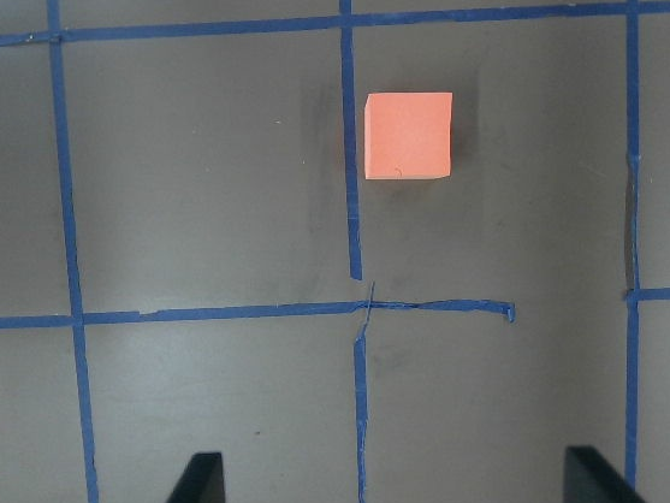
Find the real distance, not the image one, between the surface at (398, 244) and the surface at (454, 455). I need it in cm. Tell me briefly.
Between the surface at (398, 244) and the surface at (454, 455), the distance is 19 cm.

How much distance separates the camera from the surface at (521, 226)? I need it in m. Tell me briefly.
From where the picture was taken, the surface at (521, 226) is about 0.47 m away.

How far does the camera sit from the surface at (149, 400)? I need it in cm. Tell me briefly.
In camera coordinates, the surface at (149, 400) has a depth of 50 cm.

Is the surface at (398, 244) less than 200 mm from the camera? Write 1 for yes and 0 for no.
0

